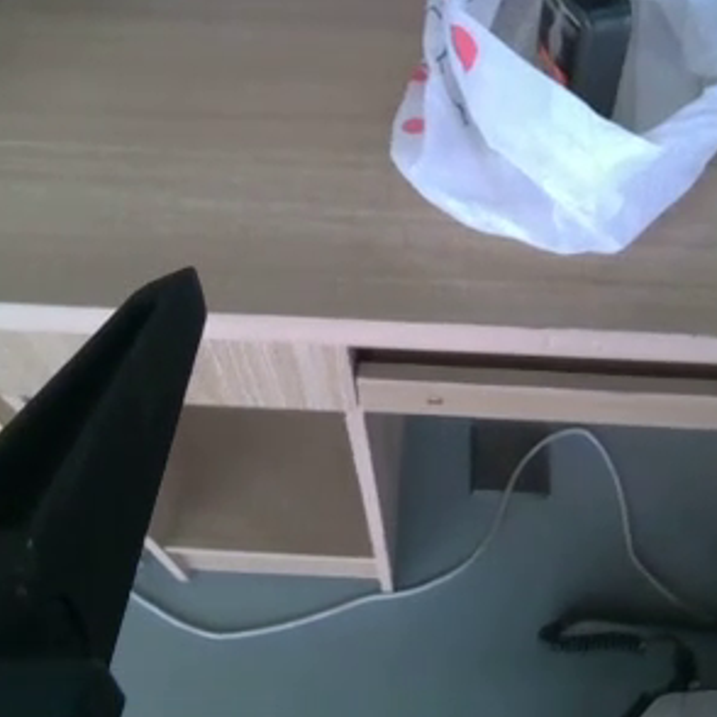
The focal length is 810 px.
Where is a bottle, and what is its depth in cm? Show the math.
Location: (586, 13)
Edges: (541, 8), (631, 18)
Apparent span = sqrt((631 - 541)^2 + (18 - 8)^2) = 91 px
True span: about 5.7 cm
Distance = focal length * true span / apparent span = 810 * 5.7 / 91 = 50.7 cm
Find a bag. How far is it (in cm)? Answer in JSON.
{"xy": [552, 176], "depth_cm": 43.8}
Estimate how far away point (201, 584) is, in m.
1.07
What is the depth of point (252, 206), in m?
0.51
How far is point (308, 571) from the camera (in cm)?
105.8
